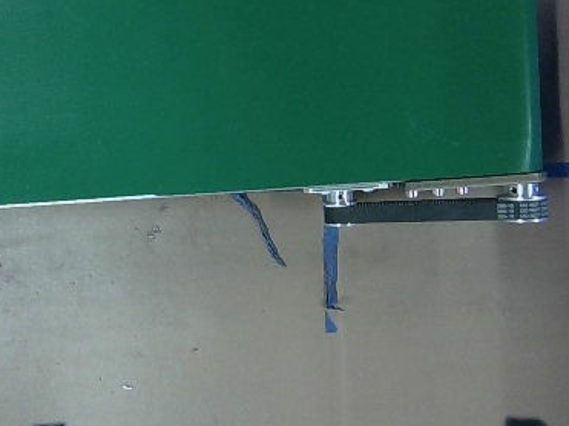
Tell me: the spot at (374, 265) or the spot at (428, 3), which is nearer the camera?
The spot at (428, 3)
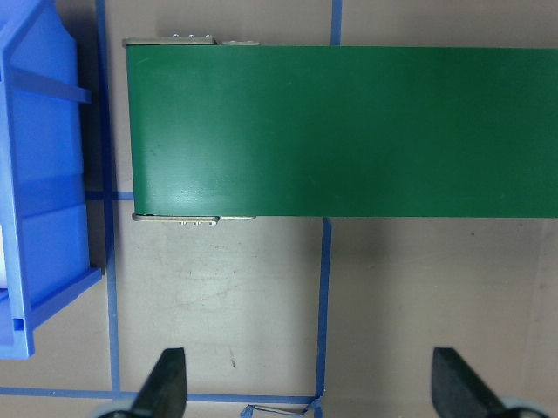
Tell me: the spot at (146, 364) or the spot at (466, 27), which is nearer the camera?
The spot at (466, 27)
